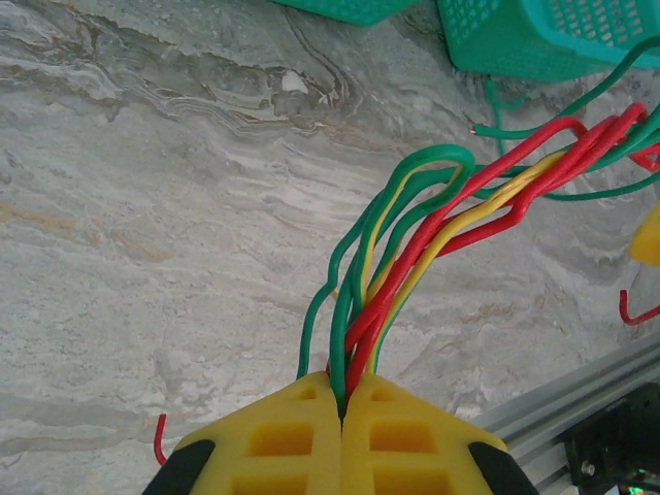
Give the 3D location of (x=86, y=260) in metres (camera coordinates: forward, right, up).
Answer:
(0.224, -0.139, -0.007)

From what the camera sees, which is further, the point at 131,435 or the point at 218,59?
the point at 218,59

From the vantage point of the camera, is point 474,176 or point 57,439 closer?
point 474,176

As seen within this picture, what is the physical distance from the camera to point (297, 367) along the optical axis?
27.5 centimetres

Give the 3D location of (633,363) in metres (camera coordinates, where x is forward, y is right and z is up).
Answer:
(0.491, 0.367, -0.142)

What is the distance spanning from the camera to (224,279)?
26.0 cm

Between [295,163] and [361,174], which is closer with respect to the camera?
[295,163]

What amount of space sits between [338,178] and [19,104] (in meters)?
0.203

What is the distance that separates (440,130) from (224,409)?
0.997 feet

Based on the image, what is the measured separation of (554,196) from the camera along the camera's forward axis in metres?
0.453

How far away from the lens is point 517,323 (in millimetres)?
395

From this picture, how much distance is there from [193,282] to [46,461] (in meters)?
0.114

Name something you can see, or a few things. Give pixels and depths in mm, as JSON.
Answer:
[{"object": "marbled table", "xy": [155, 206], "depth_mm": 246}]

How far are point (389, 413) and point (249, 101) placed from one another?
265mm

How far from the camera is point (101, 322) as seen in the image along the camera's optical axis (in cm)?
22.2

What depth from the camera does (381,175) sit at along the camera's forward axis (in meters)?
0.340

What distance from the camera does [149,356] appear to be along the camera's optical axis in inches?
9.12

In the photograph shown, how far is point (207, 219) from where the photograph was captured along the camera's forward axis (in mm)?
261
